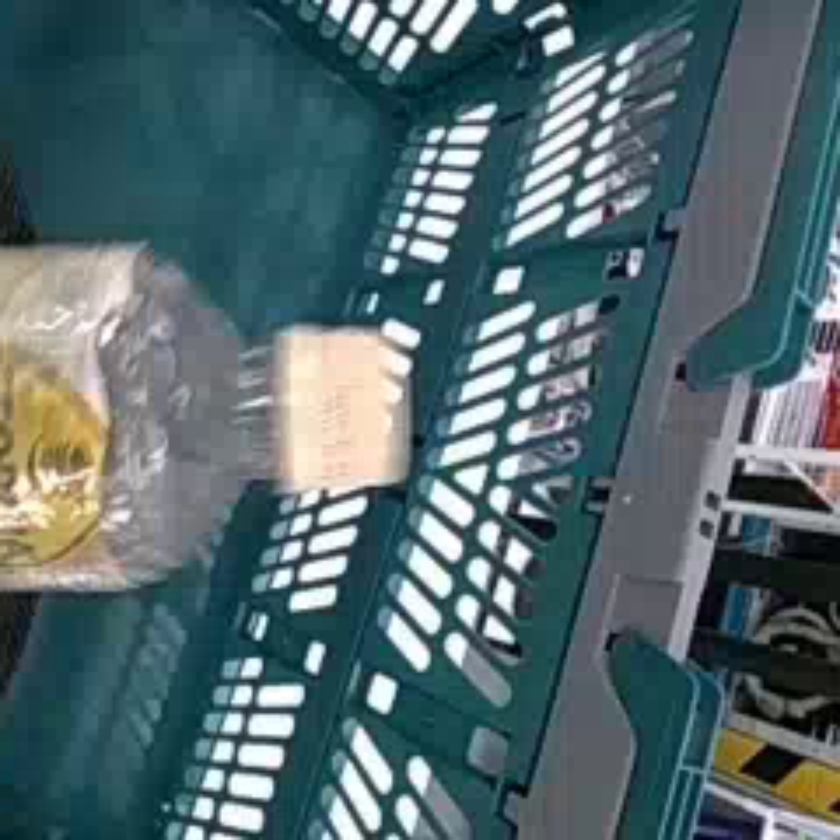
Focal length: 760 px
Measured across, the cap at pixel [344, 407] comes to 27 mm.
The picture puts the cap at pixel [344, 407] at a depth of 152 mm.
